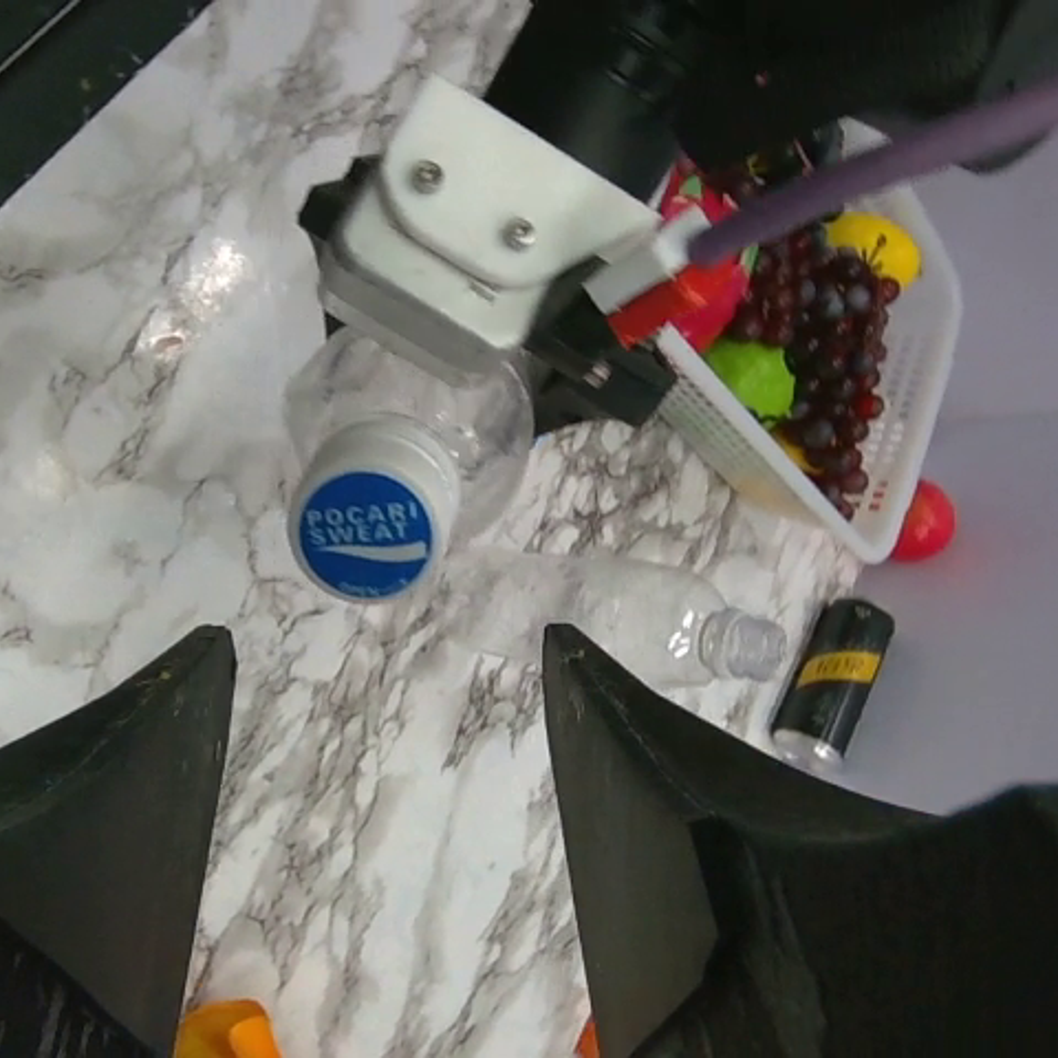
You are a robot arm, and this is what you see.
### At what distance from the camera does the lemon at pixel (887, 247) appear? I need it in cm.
about 61.7cm

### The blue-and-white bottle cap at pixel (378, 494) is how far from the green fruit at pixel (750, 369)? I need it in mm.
about 485mm

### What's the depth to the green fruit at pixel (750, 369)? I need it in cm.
about 56.9cm

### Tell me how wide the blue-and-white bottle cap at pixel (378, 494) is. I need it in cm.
about 2.7cm

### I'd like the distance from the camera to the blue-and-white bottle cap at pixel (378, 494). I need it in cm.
about 15.2cm

